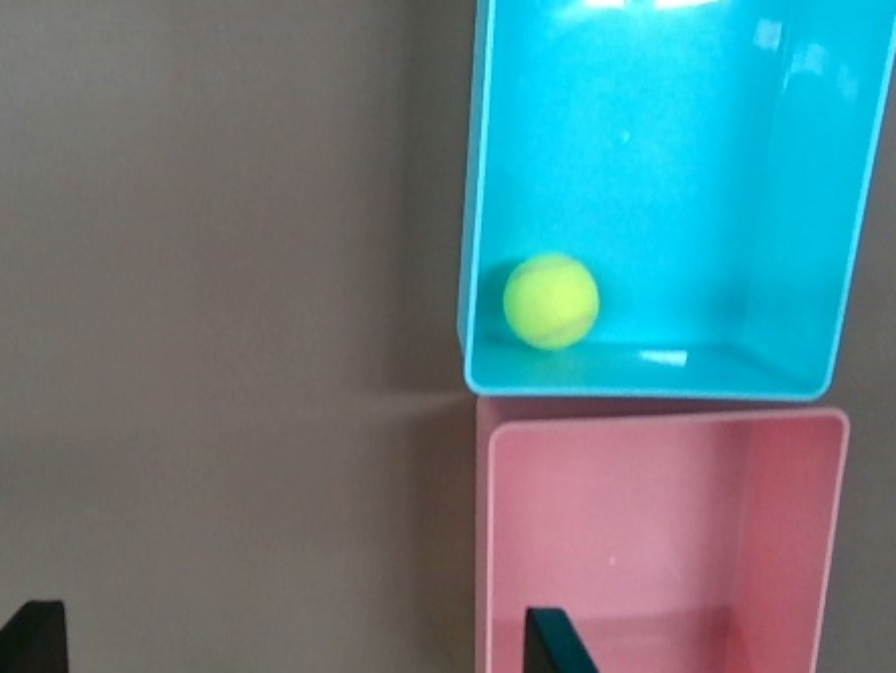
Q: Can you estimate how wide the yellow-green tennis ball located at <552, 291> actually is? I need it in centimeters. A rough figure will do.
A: 6
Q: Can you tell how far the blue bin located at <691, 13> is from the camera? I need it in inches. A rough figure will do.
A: 20
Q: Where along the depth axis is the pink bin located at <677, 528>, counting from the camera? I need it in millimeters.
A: 593
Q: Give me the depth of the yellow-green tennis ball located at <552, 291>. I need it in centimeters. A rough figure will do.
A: 49
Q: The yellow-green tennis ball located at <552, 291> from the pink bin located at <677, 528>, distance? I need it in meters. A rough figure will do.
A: 0.24
